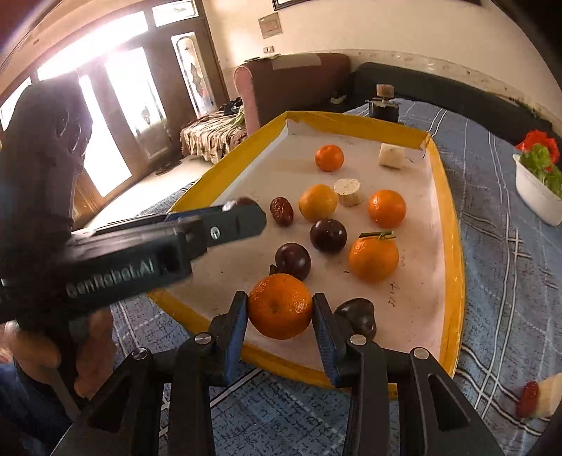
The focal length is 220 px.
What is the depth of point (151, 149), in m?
2.315
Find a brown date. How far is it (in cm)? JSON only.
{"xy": [281, 210], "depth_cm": 18.9}
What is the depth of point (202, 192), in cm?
20.8
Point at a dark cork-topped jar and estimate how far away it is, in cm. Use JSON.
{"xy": [385, 104], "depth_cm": 29.5}
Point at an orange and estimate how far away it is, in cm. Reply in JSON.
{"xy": [280, 305], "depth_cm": 10.4}
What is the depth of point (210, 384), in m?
0.062
